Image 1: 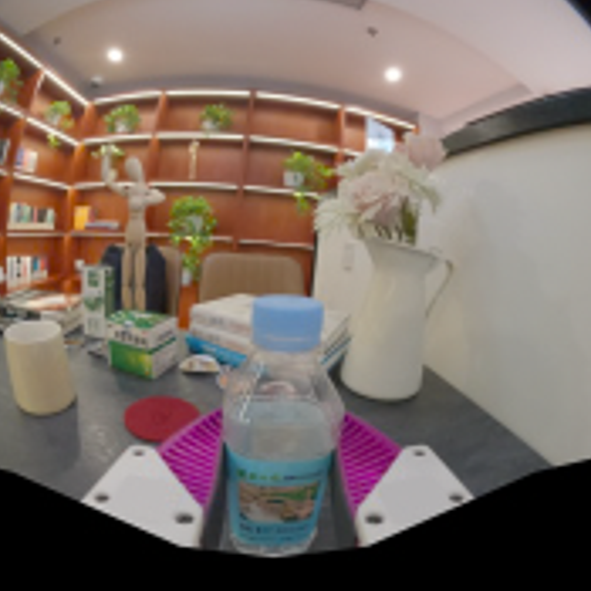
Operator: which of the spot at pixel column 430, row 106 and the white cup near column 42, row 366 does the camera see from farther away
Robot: spot at pixel column 430, row 106
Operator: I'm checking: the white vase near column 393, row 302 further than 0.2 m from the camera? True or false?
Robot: True.
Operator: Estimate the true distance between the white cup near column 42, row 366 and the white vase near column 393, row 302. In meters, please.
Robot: 0.41
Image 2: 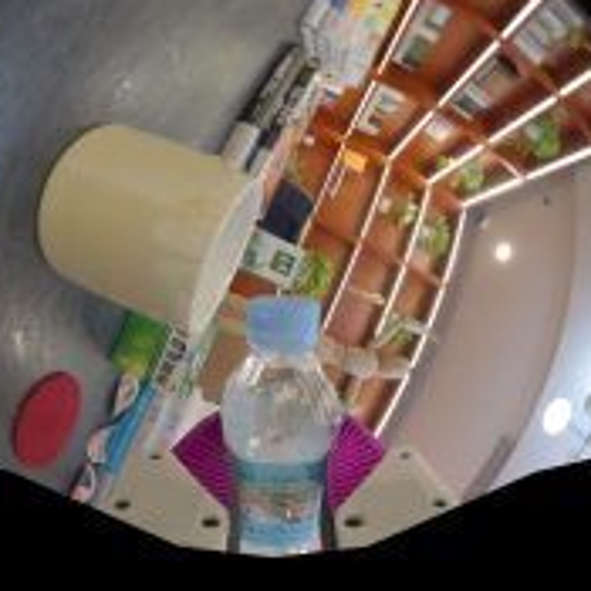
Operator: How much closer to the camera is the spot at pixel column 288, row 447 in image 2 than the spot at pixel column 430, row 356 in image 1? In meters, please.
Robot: 0.40
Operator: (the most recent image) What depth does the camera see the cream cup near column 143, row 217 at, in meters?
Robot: 0.09
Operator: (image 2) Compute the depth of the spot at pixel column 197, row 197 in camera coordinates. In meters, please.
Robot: 0.10
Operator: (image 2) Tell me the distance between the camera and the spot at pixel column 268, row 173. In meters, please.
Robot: 0.37
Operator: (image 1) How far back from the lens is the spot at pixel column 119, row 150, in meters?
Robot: 2.08
